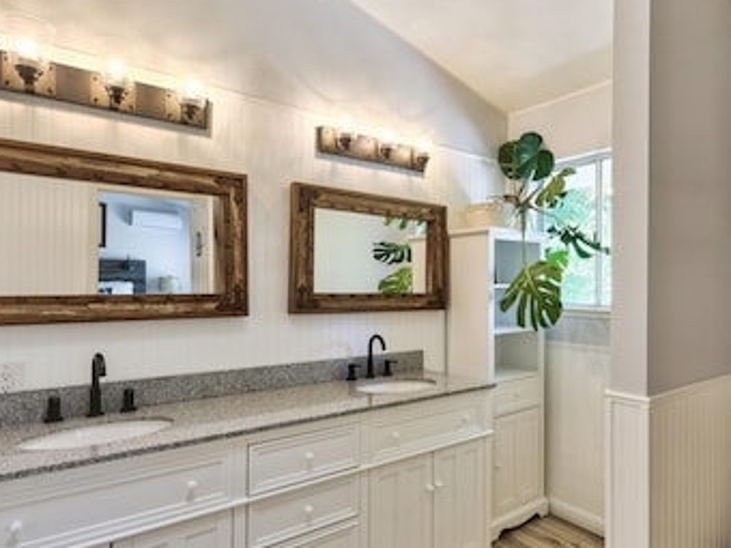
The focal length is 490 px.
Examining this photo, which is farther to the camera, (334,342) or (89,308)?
(334,342)

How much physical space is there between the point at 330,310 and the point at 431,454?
0.85m

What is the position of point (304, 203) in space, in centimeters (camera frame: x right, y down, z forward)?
(-27, -34, 245)

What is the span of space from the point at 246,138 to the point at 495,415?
193 cm

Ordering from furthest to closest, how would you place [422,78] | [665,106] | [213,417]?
[422,78] → [213,417] → [665,106]

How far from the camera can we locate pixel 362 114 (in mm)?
2637

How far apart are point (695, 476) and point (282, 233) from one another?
2000 millimetres

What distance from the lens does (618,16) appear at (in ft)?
5.10

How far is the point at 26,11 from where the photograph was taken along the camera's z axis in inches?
75.9

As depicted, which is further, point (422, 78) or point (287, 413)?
point (422, 78)

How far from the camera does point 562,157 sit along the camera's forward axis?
2.92 m

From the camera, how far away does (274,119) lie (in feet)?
7.85

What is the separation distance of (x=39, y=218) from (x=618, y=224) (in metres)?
2.01

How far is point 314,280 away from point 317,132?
728 mm

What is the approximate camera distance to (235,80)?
2.29 metres

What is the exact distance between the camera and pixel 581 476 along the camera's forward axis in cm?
274

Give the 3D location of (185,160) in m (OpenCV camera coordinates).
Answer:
(-0.72, -0.47, 2.20)

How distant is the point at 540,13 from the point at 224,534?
2551mm

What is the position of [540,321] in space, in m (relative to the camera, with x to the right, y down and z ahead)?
(0.96, 0.26, 2.54)

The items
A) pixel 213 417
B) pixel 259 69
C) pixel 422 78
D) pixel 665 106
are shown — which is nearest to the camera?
pixel 665 106

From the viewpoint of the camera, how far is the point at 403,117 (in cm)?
277

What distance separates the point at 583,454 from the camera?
274 cm

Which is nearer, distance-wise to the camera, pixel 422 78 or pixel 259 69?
pixel 259 69
